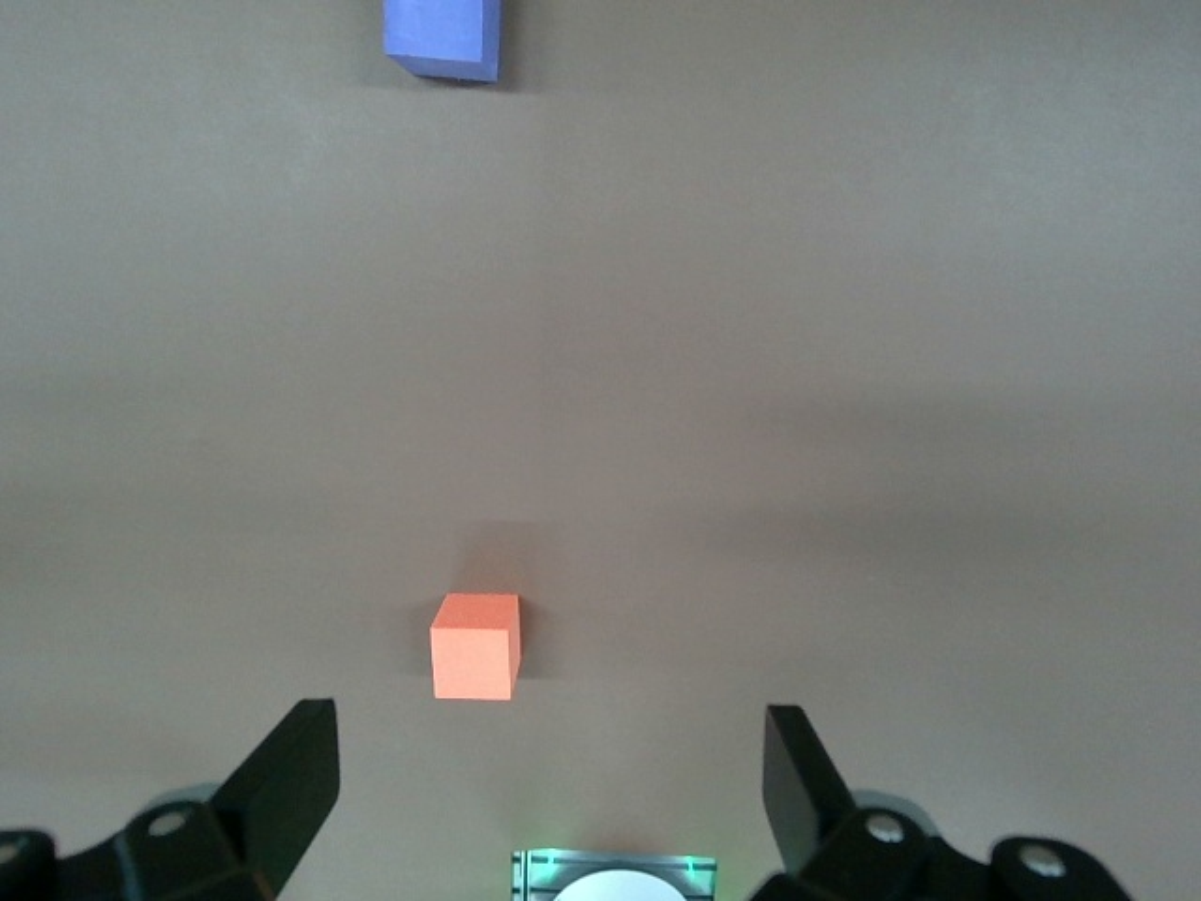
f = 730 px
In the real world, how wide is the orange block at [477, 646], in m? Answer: 0.07 metres
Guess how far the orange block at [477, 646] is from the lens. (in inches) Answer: 22 inches
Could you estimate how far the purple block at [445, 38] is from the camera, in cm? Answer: 44 centimetres
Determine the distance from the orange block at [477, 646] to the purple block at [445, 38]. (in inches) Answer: 17 inches
